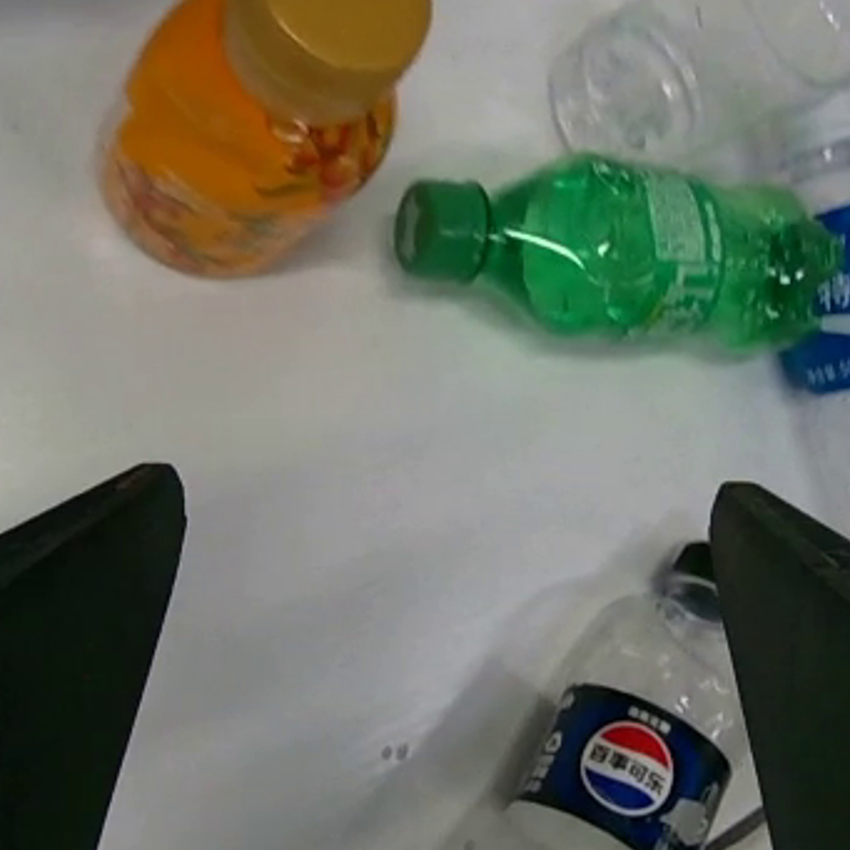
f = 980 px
If the camera were level and pointing due north, would the orange bottle @ (262, 100) be toward the west or east?
west
A tight bounding box around the orange bottle @ (262, 100) must grow to also include the dark-labelled bottle @ (619, 798). Which side edge has to be pushed outward, the left or right one?
right
